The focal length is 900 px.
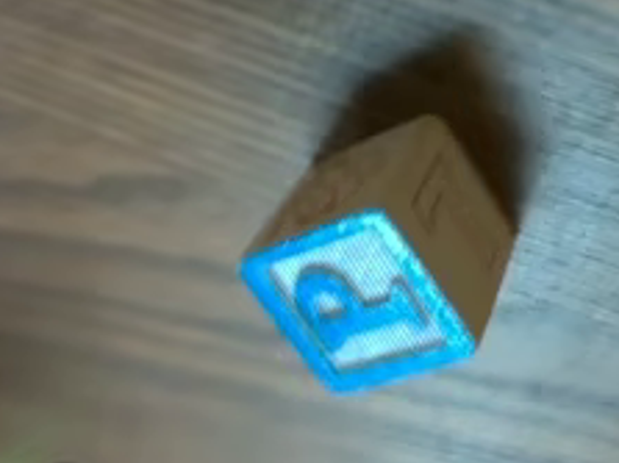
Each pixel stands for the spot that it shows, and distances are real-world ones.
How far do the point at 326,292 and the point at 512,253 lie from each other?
3.6 cm

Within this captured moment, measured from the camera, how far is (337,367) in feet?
0.48

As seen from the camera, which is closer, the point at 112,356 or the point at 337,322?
the point at 337,322

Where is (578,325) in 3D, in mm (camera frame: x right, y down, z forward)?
(50, 18, 163)

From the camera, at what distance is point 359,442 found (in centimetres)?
20.7

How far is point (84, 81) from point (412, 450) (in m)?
0.10

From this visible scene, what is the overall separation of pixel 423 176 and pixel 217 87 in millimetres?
46

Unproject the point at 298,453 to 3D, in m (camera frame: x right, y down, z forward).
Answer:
(-0.002, 0.052, 0.217)

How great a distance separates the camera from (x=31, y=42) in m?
0.18

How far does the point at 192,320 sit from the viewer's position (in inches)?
8.03

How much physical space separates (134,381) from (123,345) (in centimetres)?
1.1

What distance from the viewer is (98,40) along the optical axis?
0.17m

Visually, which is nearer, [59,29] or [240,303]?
[59,29]

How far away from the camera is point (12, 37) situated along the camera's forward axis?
17.7 centimetres

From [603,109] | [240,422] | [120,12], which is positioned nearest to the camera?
[603,109]

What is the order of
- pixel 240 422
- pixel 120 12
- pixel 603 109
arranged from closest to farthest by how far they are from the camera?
pixel 603 109 < pixel 120 12 < pixel 240 422

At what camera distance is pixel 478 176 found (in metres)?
0.15

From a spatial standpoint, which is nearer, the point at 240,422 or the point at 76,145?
the point at 76,145

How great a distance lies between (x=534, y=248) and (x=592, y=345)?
2.4 cm

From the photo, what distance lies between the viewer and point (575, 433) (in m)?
0.18

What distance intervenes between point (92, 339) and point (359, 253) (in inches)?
4.24

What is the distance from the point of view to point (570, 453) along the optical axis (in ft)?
0.60

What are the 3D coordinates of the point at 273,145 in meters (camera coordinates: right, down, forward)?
(-0.006, -0.016, 0.167)
